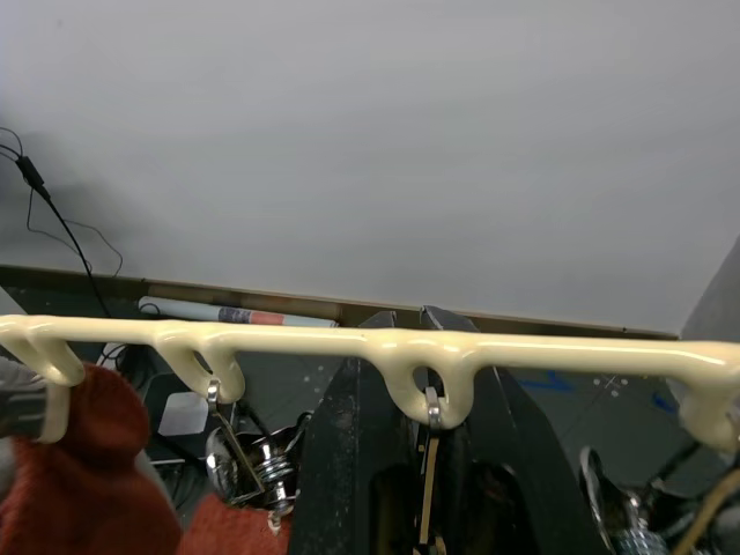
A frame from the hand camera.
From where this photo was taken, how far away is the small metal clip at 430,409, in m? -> about 0.067 m
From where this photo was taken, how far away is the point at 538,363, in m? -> about 0.062 m
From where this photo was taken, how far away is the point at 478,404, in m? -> about 0.068 m
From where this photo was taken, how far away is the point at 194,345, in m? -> about 0.070 m
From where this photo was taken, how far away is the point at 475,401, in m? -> about 0.068 m
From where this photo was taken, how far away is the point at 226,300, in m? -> about 1.194 m
